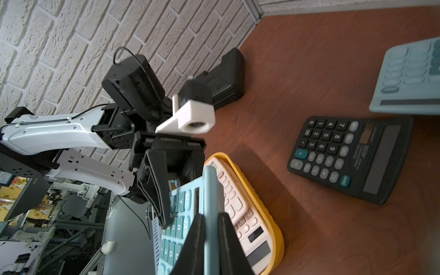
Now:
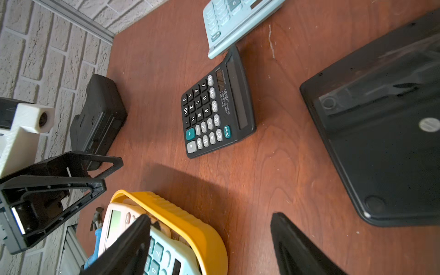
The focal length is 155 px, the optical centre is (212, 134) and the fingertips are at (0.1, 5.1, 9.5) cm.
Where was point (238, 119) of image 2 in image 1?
[365, 180]
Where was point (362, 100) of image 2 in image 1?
out of view
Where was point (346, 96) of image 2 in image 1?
out of view
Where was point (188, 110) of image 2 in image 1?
[310, 133]
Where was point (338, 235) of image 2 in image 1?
out of view
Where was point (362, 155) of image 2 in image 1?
out of view
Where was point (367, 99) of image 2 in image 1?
out of view
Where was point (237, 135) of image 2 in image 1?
[355, 192]
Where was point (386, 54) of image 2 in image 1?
out of view
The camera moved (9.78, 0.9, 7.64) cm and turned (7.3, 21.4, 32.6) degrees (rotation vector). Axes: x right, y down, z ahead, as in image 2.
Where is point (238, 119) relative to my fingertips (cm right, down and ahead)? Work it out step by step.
Match in image 1: (365, 180)
Lens distortion: small
Corrected for the turn = (365, 180) rotated by (-7.3, -21.4, -32.6) degrees = (286, 131)
Disparity in x = 286 - 238 = 48 px
Pixels from centre = 286 - 212 = 74 px
Depth = (focal length · move right - pixels from centre · move ahead) / disparity = (155 · 9.78 - 74 · 7.64) / 48 = (1515.9 - 565.36) / 48 = 950.54 / 48 = 19.8 cm
Right of the camera = (x - centre x) · depth / focal length = (238 - 212) · 19.8 / 155 = 3.3 cm
Down from the camera = (y - centre y) · depth / focal length = (119 - 134) · 19.8 / 155 = -1.9 cm
Offset = (right, down, depth) - fingertips = (3.3, -1.9, 19.8) - (0.1, 5.1, 9.5) = (3.2, -7.0, 10.3) cm
If I closed now, would that point be between the fingertips? no
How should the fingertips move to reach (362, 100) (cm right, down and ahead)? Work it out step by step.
Match in image 1: out of view, so can't triangulate
Depth by eye ≈ 12.5 cm
Right of the camera ≈ 12.2 cm
Down from the camera ≈ -2.6 cm
Offset = (right, down, depth) - fingertips = (12.2, -2.6, 12.5) - (0.1, 5.1, 9.5) = (12.1, -7.7, 3.0) cm
If I closed now, would that point be between the fingertips? no
